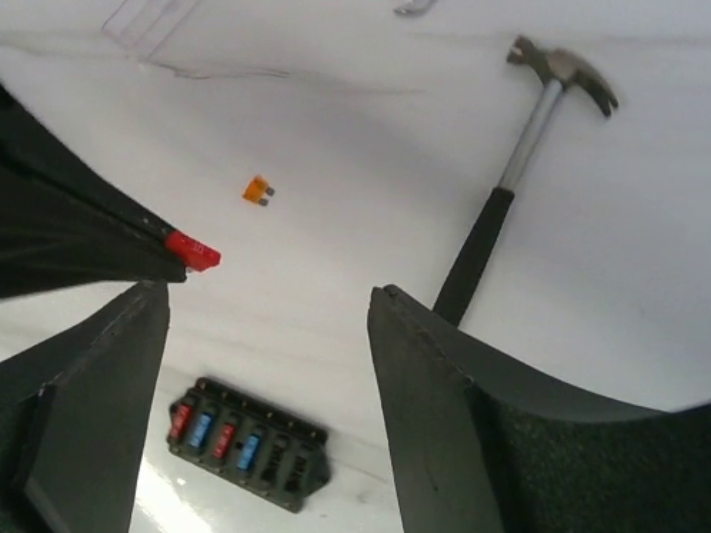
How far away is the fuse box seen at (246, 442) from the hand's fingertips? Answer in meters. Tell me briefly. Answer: 0.222 metres, roughly.
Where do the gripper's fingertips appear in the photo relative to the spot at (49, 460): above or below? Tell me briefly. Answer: In the photo, the gripper's fingertips are above the spot at (49, 460).
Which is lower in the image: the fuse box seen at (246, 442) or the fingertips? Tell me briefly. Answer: In the image, the fuse box seen at (246, 442) appears lower than the fingertips.
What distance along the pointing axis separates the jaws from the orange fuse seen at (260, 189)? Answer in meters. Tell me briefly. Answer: Around 0.204 metres to go.
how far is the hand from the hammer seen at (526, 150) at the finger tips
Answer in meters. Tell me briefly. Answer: About 0.292 metres from the hammer seen at (526, 150).
